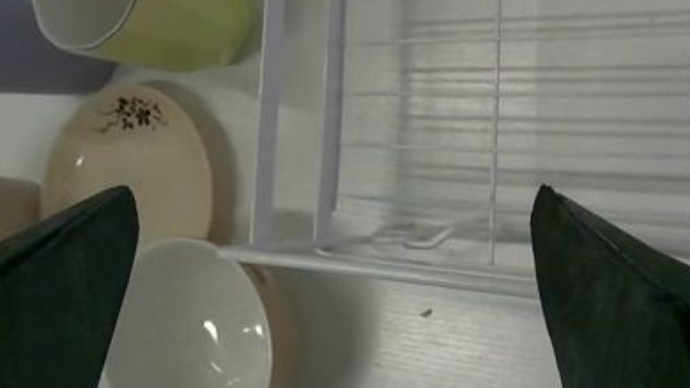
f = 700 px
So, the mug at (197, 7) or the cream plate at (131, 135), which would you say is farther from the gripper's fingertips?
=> the cream plate
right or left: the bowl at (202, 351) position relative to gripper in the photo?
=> left
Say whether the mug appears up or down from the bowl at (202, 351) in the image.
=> up
